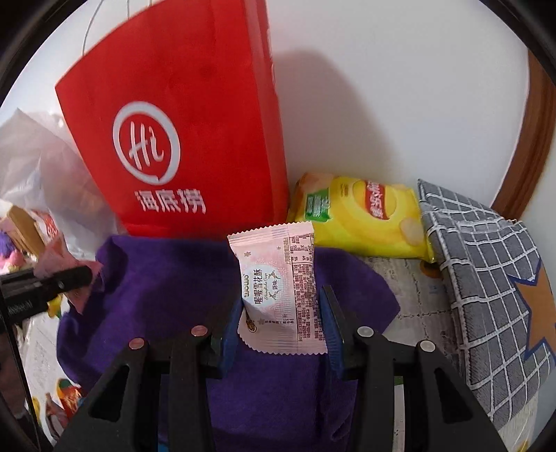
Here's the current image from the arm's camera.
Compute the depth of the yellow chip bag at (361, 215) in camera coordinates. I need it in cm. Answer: 22.7
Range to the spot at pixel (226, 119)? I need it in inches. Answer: 5.0
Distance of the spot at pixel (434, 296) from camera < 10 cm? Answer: no
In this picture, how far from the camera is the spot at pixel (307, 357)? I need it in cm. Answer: 16.3
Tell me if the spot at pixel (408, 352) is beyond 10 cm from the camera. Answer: no
